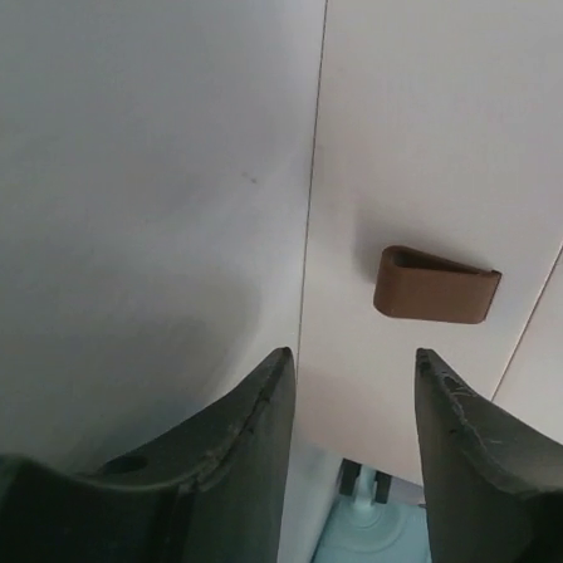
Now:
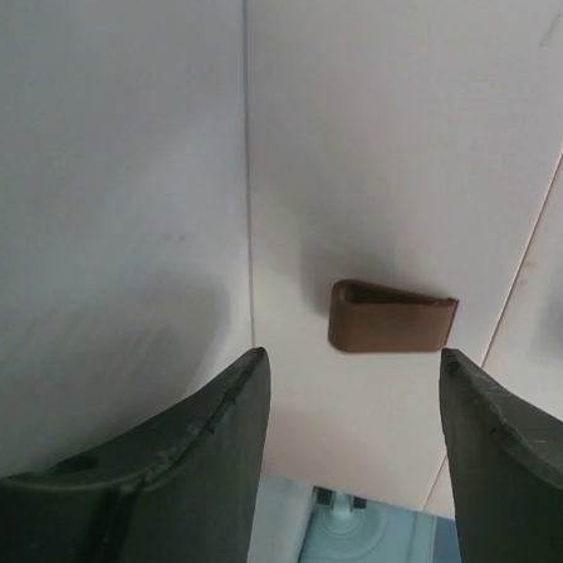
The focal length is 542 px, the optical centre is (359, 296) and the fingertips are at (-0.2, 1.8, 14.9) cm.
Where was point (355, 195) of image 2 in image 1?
[411, 164]
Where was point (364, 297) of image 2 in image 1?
[412, 262]
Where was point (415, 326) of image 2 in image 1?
[458, 295]
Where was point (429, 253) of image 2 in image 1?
[476, 226]
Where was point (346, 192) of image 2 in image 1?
[403, 162]
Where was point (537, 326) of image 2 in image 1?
out of view
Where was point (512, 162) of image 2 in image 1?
[562, 140]
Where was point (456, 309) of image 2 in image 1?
[499, 282]
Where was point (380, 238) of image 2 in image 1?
[431, 209]
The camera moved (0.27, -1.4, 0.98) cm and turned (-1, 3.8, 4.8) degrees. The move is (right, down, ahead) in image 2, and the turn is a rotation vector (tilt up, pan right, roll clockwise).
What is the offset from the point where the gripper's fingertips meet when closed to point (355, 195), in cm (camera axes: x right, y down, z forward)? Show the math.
Match in image 1: (411, 164)
Lens distortion: small
Corrected for the turn = (411, 164) rotated by (1, -3.8, -4.8) degrees = (363, 152)
Shift in y = 152 - 195 = -43 px
Pixels from centre = 152 - 296 = -144 px
Depth = (focal length * move down - pixels from centre * move ahead) / shift = (542 * (-1.4) - (-144) * 0.98) / (-43) = (-758.8 - (-141.12)) / (-43) = -617.68 / (-43) = 14.4 cm
Right of the camera = (x - centre x) * depth / focal length = (355 - 359) * 14.4 / 542 = -0.1 cm
Down from the camera = (y - centre y) * depth / focal length = (195 - 296) * 14.4 / 542 = -2.7 cm
From the fingertips = (right, down, depth) - fingertips = (-0.1, -2.7, 14.4) - (-0.2, 1.8, 14.9) = (0.1, -4.5, -0.5) cm
Is that point where the fingertips would close? no
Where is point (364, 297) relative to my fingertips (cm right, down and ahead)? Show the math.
Match in image 1: (412, 262)
Lens distortion: small
Corrected for the turn = (412, 262) rotated by (1, -3.8, -4.8) degrees = (373, 250)
Shift in y = 250 - 297 = -47 px
Pixels from centre = 250 - 296 = -46 px
Depth = (focal length * move down - pixels from centre * move ahead) / shift = (542 * (-1.4) - (-46) * 0.98) / (-47) = (-758.8 - (-45.08)) / (-47) = -713.72 / (-47) = 15.2 cm
Right of the camera = (x - centre x) * depth / focal length = (364 - 359) * 15.2 / 542 = 0.1 cm
Down from the camera = (y - centre y) * depth / focal length = (297 - 296) * 15.2 / 542 = 0.0 cm
From the fingertips = (right, down, depth) - fingertips = (0.1, 0.0, 15.2) - (-0.2, 1.8, 14.9) = (0.3, -1.8, 0.3) cm
Is that point where the fingertips would close? no
